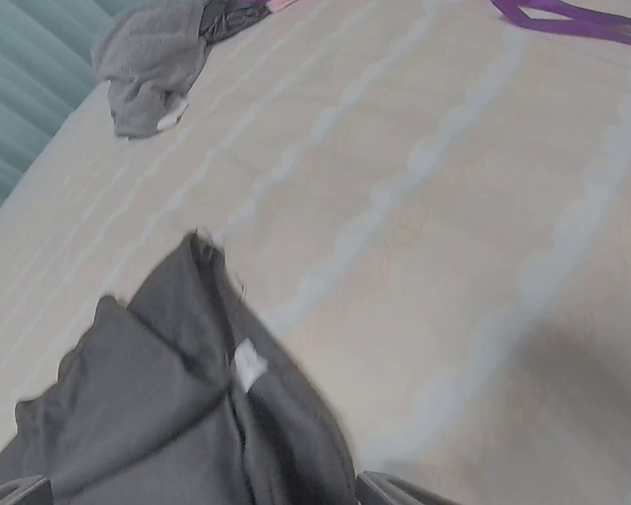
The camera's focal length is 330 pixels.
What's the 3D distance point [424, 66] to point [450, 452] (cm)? 21.6 cm
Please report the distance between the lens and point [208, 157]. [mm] 267 mm
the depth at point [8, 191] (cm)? 116.0 cm
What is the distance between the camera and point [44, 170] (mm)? 704 mm
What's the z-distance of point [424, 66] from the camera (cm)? 21.6 cm
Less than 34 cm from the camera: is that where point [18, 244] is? No
